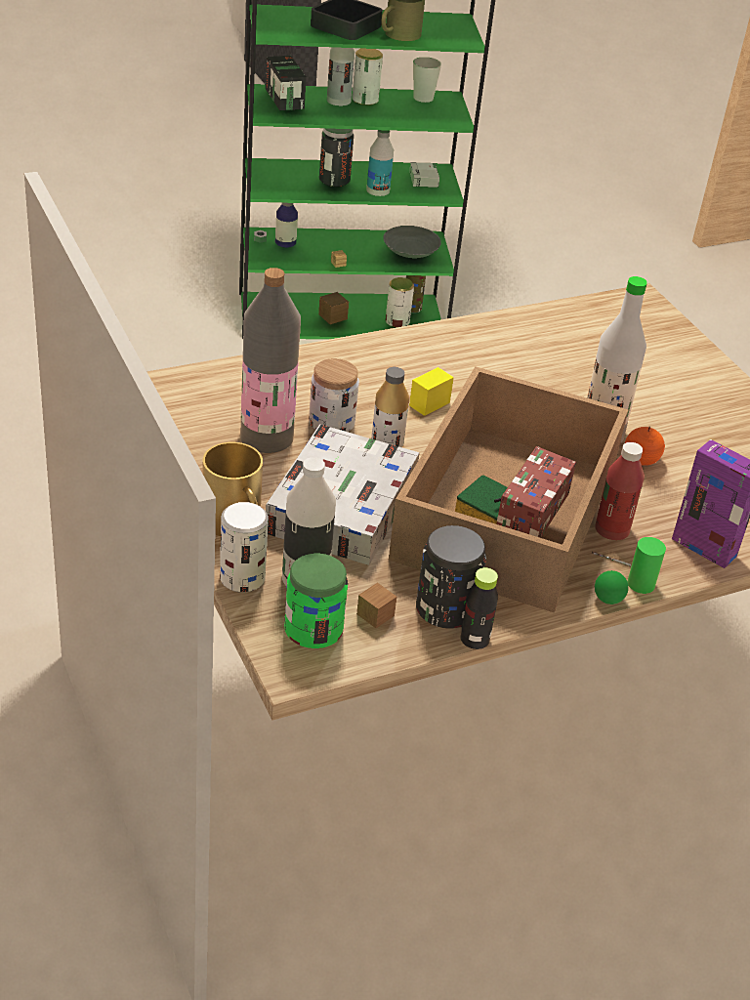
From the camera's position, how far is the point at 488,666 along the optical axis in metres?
2.91

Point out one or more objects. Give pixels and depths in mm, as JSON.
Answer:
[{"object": "block", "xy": [431, 391], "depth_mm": 2416}]

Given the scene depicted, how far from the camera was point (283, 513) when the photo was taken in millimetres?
2136

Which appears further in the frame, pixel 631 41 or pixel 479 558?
pixel 631 41

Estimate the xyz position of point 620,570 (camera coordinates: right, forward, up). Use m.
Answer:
(0.374, 2.180, -0.108)

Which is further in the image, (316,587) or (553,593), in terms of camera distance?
(553,593)

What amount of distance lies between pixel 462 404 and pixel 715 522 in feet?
1.43

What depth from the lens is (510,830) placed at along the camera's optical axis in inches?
102.31

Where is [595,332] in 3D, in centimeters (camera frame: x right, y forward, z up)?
(41.4, 269.4, 31.5)

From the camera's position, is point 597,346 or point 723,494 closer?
point 723,494

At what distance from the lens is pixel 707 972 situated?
2407 mm

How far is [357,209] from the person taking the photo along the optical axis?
4.34 meters

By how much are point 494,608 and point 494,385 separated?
500mm

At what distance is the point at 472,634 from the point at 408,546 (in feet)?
0.61

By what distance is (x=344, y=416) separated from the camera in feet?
7.72

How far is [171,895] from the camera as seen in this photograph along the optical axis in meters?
2.27

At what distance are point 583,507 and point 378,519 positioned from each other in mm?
303

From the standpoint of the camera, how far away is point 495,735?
2.77 meters
